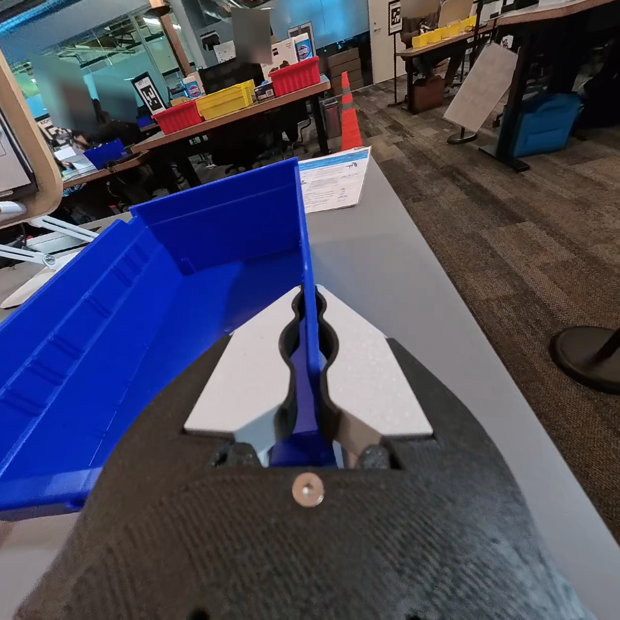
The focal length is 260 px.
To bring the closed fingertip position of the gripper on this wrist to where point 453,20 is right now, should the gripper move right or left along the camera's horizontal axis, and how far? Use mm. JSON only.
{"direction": "right", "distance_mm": 1626}

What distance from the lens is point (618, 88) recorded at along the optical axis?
1758 millimetres

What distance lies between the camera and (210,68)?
2.17m

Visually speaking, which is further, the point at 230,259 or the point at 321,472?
the point at 230,259

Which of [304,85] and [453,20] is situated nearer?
[304,85]

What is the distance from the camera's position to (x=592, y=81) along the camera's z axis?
1.93 meters

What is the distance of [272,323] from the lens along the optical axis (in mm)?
101

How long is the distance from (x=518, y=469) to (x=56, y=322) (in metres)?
0.32

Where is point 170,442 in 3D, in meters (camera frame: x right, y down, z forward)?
(-0.033, 0.031, 0.062)

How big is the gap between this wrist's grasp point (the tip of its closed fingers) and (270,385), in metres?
0.09

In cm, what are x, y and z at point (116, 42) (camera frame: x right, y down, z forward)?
(-358.7, -495.7, 482.0)

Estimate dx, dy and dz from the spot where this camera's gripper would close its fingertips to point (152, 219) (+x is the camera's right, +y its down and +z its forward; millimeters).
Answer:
(-193, -96, 167)

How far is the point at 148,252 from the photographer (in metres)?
0.32

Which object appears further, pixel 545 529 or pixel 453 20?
pixel 453 20

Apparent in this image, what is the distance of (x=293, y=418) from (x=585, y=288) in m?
1.44

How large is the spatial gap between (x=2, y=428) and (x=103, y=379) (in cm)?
6.7

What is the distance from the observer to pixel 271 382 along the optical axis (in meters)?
0.08

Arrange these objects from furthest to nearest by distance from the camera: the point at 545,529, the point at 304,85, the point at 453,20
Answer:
the point at 453,20 → the point at 304,85 → the point at 545,529

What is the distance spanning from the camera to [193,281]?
0.35 metres

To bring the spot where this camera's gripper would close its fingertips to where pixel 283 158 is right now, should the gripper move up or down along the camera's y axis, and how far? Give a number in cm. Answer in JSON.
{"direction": "up", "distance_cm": 199.0}

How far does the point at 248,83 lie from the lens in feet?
5.08

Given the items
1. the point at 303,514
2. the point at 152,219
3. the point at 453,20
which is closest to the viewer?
the point at 303,514

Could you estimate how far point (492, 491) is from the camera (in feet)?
0.17

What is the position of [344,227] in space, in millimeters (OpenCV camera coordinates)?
(48, -114, 361)

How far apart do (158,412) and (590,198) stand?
2.11 meters

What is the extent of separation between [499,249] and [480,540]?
156.8cm

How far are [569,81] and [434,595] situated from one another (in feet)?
9.88
